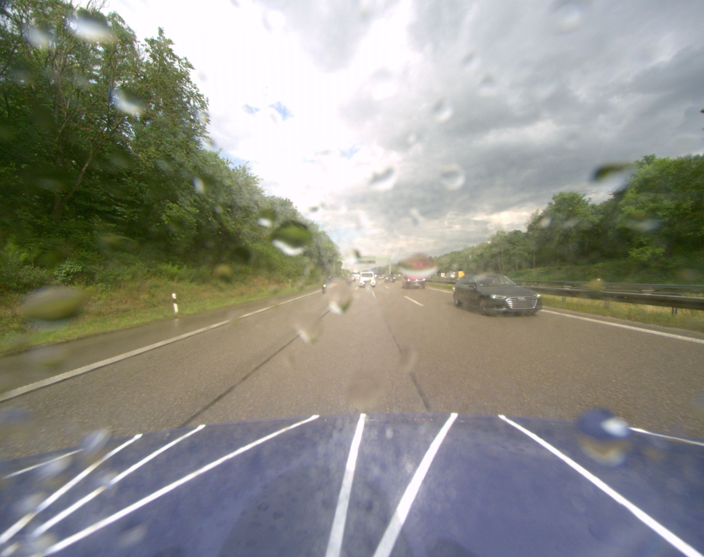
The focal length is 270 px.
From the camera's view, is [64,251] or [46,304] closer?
[46,304]

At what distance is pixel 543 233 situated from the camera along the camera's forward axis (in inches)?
2535

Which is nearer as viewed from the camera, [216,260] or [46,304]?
[46,304]

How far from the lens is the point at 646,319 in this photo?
22.9 ft

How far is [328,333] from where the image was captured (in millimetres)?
7873

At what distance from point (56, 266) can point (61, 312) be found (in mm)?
3143

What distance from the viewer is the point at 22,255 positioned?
11.4m

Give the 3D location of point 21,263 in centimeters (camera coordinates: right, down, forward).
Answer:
(-1245, -56, 1076)

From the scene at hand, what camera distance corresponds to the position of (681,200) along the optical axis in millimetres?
27300

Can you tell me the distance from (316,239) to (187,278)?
49.7 meters

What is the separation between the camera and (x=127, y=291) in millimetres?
13683

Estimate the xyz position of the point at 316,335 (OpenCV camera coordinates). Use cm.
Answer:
(-100, 161, 768)

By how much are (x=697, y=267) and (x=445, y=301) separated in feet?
105

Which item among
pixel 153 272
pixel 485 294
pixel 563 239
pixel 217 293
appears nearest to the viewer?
pixel 485 294

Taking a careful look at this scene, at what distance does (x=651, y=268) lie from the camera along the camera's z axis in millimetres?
29530

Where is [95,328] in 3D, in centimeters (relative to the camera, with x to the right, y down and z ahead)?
(-992, 192, 1093)

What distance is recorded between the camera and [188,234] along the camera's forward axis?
2082cm

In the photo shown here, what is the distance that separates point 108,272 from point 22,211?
15.5ft

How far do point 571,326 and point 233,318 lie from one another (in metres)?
12.2

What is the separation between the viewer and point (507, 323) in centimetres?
855

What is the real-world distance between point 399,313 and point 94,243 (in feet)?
54.9

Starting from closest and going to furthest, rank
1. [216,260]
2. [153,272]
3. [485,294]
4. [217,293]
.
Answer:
1. [485,294]
2. [153,272]
3. [217,293]
4. [216,260]

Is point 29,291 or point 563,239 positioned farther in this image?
point 563,239
